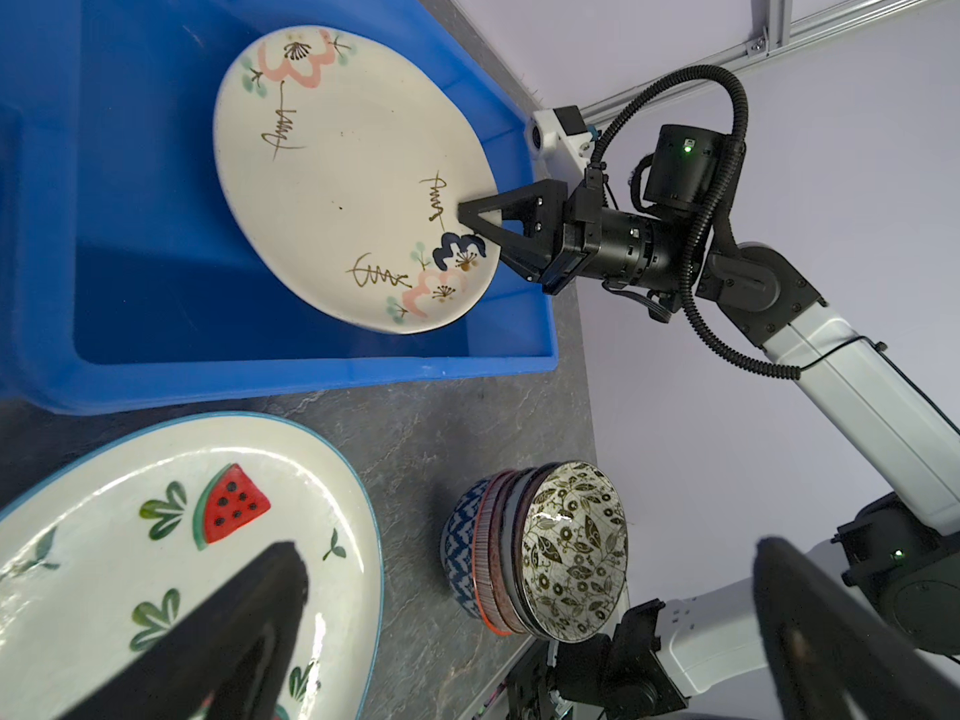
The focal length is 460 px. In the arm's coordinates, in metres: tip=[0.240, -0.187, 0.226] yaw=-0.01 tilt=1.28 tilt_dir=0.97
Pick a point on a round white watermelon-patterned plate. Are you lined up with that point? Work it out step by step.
Round white watermelon-patterned plate: at (82, 572)
Spot straight below the gripper: (74, 564)
Gap right in the image ≈ 0.004 m
Gap up in the image ≈ -0.003 m
Image right, in the arm's axes = (cos(yaw), sin(yaw)) = (cos(-0.01), sin(-0.01)) = (1.000, -0.010)
Image up, in the arm's axes = (-sin(yaw), cos(yaw)) = (0.010, 1.000)
Move = gap right * image right + gap up * image up = 0.004 * (1.000, -0.010) + (-0.003) * (0.010, 1.000) = (0.004, -0.003) m
Goal = tip + move = (0.240, -0.187) + (0.004, -0.003) = (0.244, -0.190) m
Length of the move = sqrt(0.004^2 + (-0.003)^2) = 0.005 m
Lined up (within 0.02 m)? 0.005 < 0.02, so yes
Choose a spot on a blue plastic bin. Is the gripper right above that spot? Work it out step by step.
Blue plastic bin: at (136, 309)
Spot straight below the gripper: (74, 564)
Gap right in the image ≈ -0.004 m
Gap up in the image ≈ 0.102 m
Image right, in the arm's axes = (cos(yaw), sin(yaw)) = (cos(-0.01), sin(-0.01)) = (1.000, -0.010)
Image up, in the arm's axes = (-sin(yaw), cos(yaw)) = (0.010, 1.000)
Move = gap right * image right + gap up * image up = -0.004 * (1.000, -0.010) + 0.102 * (0.010, 1.000) = (-0.003, 0.102) m
Goal = tip + move = (0.240, -0.187) + (-0.003, 0.102) = (0.237, -0.085) m
Length of the move = sqrt((-0.003)^2 + 0.102^2) = 0.102 m
Lined up (within 0.02 m)? 0.102 >= 0.02, so no
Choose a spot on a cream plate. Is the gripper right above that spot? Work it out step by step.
Cream plate: at (351, 160)
Spot straight below the gripper: (74, 564)
Gap right in the image ≈ 0.064 m
Gap up in the image ≈ 0.226 m
Image right, in the arm's axes = (cos(yaw), sin(yaw)) = (cos(-0.01), sin(-0.01)) = (1.000, -0.010)
Image up, in the arm's axes = (-sin(yaw), cos(yaw)) = (0.010, 1.000)
Move = gap right * image right + gap up * image up = 0.064 * (1.000, -0.010) + 0.226 * (0.010, 1.000) = (0.066, 0.225) m
Goal = tip + move = (0.240, -0.187) + (0.066, 0.225) = (0.306, 0.038) m
Length of the move = sqrt(0.066^2 + 0.225^2) = 0.234 m
Lined up (within 0.02 m)? 0.234 >= 0.02, so no
